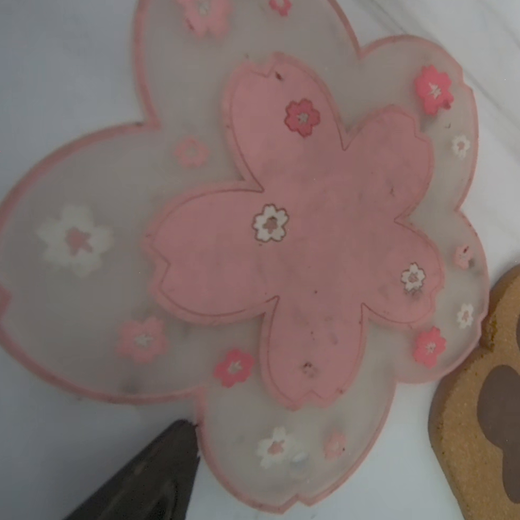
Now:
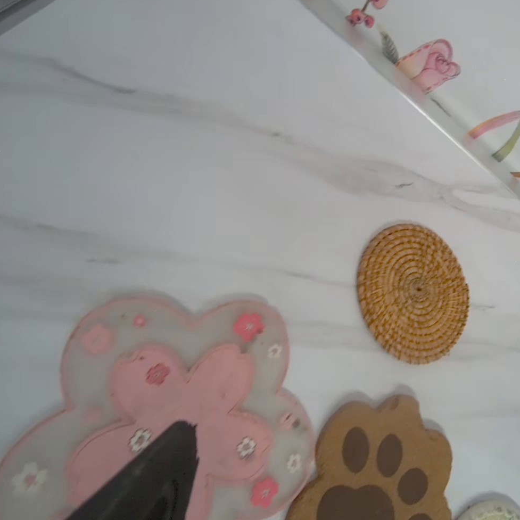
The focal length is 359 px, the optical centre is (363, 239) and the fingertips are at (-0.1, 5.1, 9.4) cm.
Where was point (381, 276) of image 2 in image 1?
out of view
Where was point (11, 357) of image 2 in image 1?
out of view
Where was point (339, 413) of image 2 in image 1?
[518, 271]
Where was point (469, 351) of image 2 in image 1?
out of view
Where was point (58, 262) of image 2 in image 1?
out of view
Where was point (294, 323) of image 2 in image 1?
[502, 113]
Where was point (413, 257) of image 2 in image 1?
out of view
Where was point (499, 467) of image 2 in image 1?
out of view
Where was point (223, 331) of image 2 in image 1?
[399, 85]
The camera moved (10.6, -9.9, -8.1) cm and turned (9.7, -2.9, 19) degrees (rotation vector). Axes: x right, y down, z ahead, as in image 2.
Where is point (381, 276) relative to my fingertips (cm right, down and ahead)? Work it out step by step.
In image 1: out of view, so can't triangulate
Depth by eye ≈ 28.4 cm
Right of the camera ≈ 1.4 cm
Down from the camera ≈ 2.7 cm
Offset = (right, down, depth) - fingertips = (1.4, 2.7, 28.4) - (-0.1, 5.1, 9.4) = (1.5, -2.4, 19.0) cm
Would the fingertips close on that exact spot? no
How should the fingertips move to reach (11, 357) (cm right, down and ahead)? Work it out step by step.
In image 1: out of view, so can't triangulate
Depth by eye ≈ 18.0 cm
Right of the camera ≈ -17.7 cm
Down from the camera ≈ 5.6 cm
Offset = (right, down, depth) - fingertips = (-17.7, 5.6, 18.0) - (-0.1, 5.1, 9.4) = (-17.6, 0.5, 8.6) cm
Would the fingertips close on that exact spot? no
